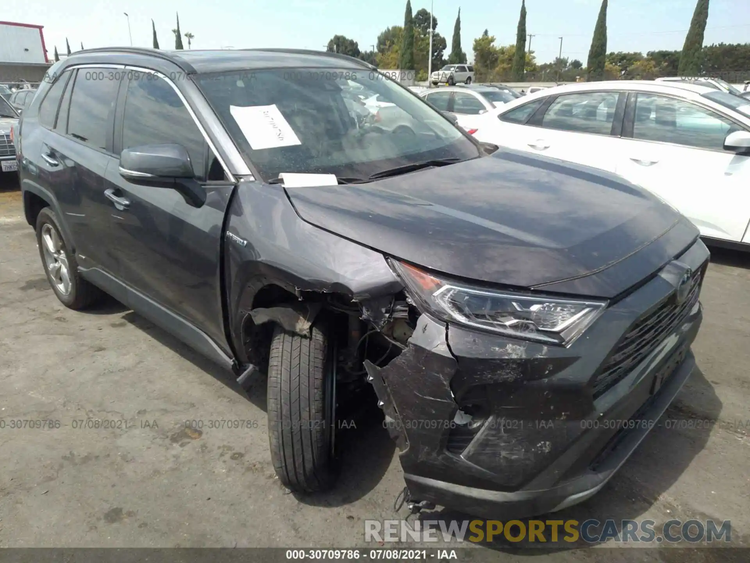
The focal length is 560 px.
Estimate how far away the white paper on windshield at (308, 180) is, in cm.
235.2
